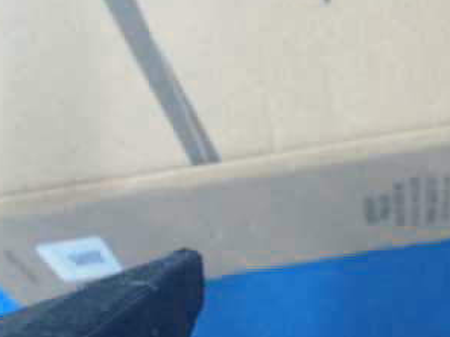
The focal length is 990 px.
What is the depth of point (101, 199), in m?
0.284
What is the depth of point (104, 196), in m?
0.284
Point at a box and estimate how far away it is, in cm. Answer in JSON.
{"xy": [254, 61], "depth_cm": 29.6}
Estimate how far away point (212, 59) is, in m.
0.297
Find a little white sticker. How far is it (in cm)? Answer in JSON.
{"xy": [82, 257], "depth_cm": 31.6}
